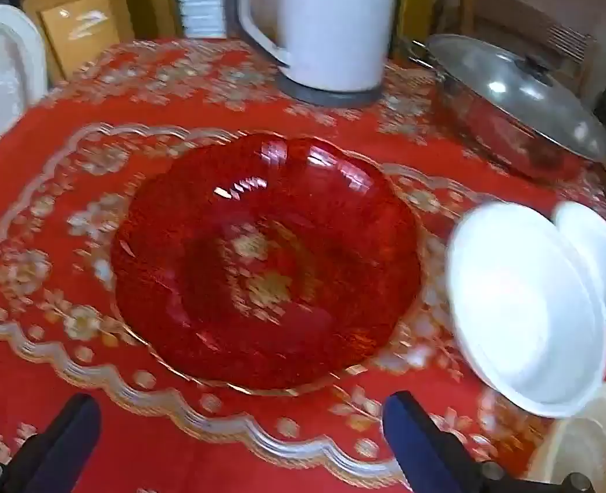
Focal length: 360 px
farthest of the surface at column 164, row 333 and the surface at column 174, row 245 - The surface at column 174, row 245.
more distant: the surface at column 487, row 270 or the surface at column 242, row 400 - The surface at column 487, row 270.
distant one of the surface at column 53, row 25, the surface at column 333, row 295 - The surface at column 53, row 25.
